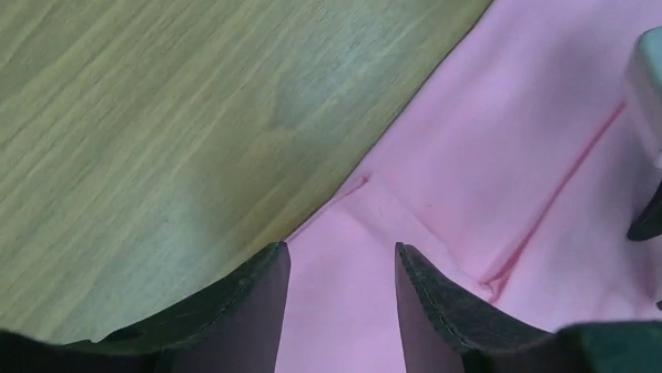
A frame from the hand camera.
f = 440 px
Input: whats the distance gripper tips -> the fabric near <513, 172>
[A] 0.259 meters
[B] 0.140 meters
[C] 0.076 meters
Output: B
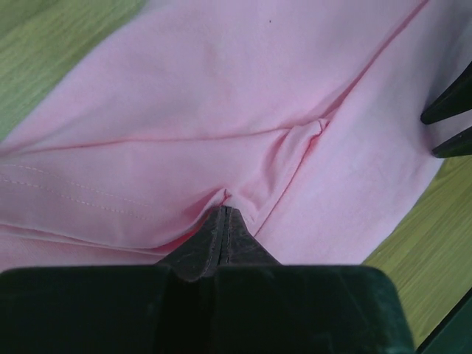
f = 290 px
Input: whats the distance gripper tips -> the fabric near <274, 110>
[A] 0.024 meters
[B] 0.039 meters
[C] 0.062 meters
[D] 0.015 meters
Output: C
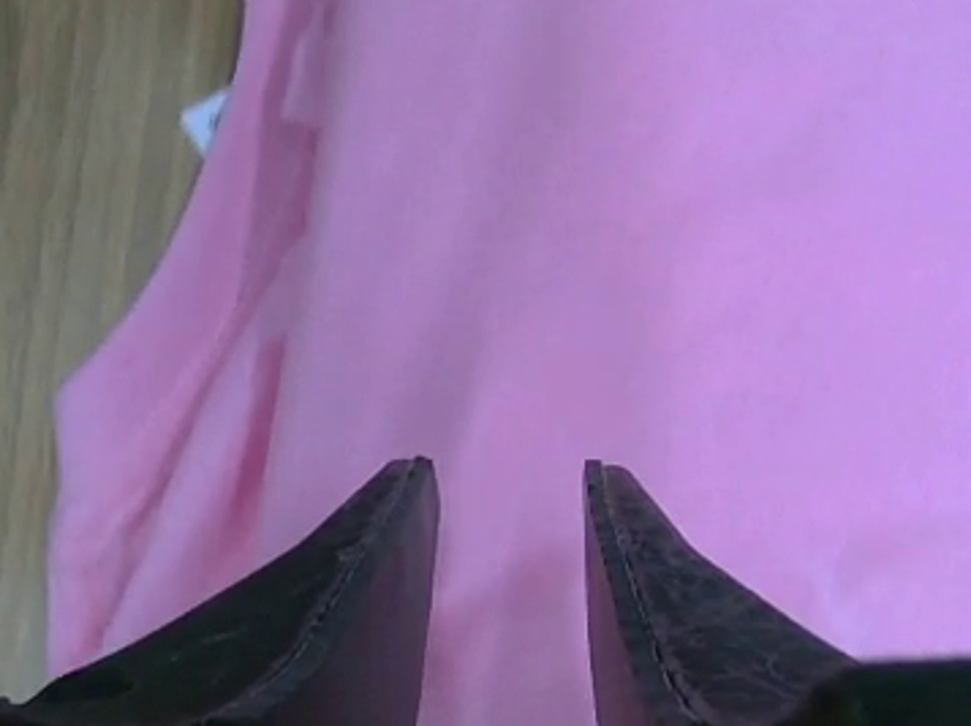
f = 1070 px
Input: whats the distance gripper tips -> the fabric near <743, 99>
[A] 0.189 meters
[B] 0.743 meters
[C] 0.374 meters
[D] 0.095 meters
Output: D
